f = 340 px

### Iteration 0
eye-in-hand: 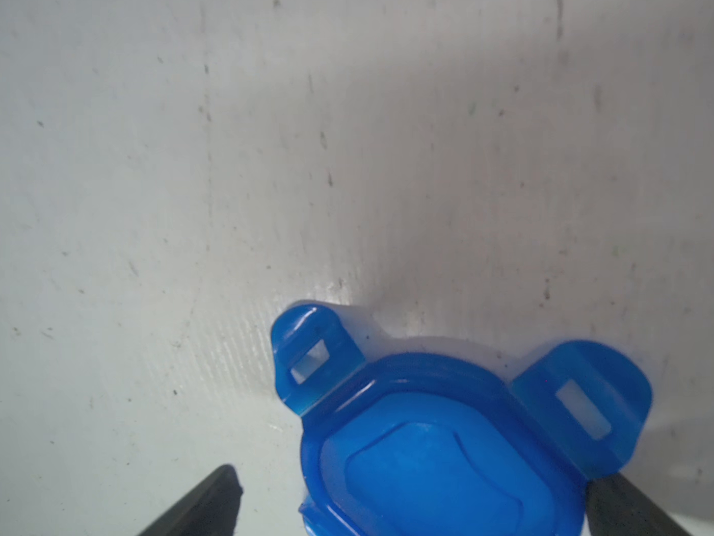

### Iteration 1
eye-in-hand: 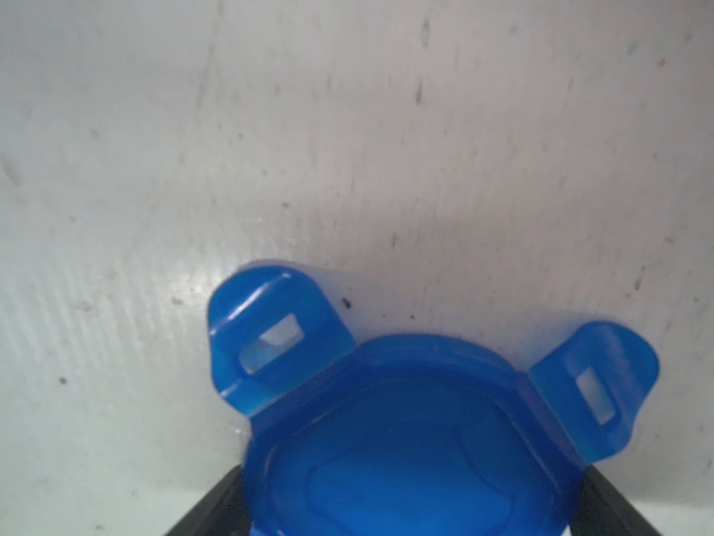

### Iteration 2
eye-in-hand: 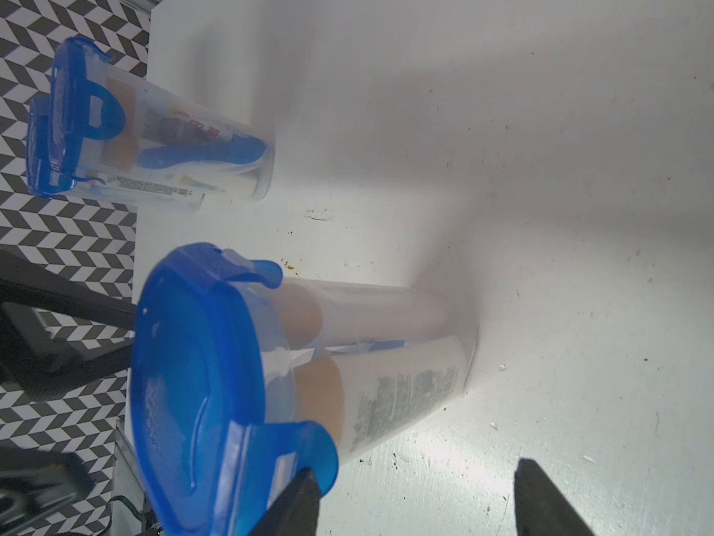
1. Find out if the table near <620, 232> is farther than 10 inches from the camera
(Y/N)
N
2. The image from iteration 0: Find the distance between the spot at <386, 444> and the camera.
Its depth is about 3.6 inches.
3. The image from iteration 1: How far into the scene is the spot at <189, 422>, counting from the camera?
Looks like 3.6 inches.
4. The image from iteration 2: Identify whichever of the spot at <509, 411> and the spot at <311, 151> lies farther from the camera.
The farther one is the spot at <311, 151>.
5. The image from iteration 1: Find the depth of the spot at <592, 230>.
Roughly 2.5 inches.
